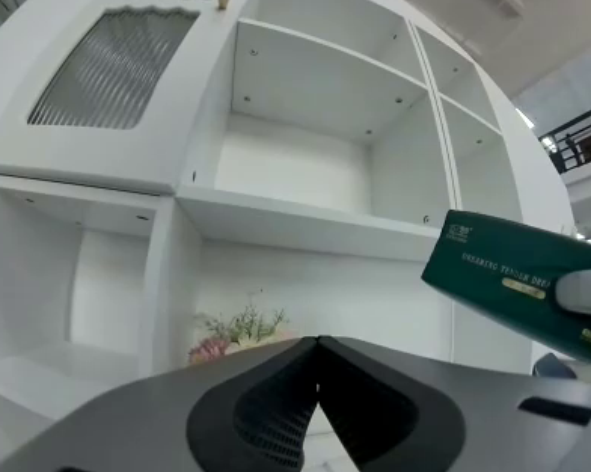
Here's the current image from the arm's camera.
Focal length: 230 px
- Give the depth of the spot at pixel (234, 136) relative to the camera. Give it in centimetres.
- About 50.7 centimetres from the camera.
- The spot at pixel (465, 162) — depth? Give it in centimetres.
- 56.4 centimetres from the camera.
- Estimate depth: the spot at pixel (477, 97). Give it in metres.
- Maybe 0.510 metres.
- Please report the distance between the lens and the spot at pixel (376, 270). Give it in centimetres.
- 53.1 centimetres.
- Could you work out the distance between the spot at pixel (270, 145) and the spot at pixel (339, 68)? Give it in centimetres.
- Around 23.6 centimetres.
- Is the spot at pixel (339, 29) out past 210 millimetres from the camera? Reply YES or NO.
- YES
